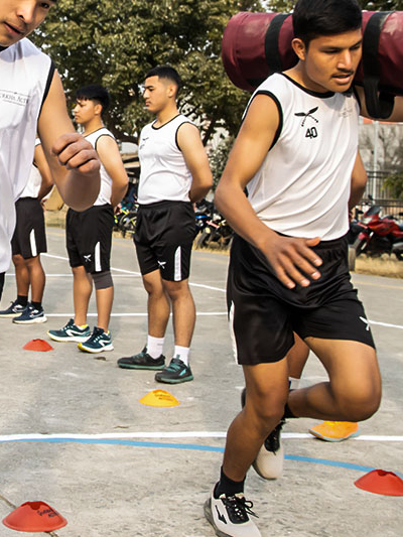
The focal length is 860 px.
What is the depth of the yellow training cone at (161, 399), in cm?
535.5
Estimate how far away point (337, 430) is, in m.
4.76
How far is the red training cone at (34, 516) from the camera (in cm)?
325.6
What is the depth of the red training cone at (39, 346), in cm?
692.2
